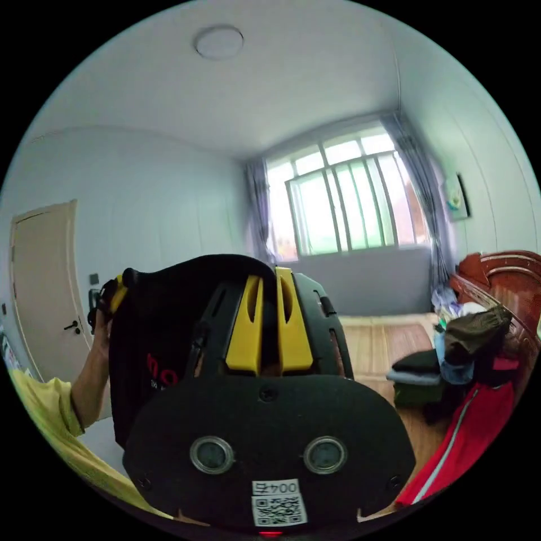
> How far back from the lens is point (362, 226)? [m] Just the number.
2.100
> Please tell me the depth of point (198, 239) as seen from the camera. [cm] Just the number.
212.9
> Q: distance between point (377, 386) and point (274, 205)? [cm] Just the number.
308.2
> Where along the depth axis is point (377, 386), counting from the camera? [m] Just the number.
0.661
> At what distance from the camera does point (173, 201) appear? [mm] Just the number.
1792
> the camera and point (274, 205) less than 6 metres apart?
Yes
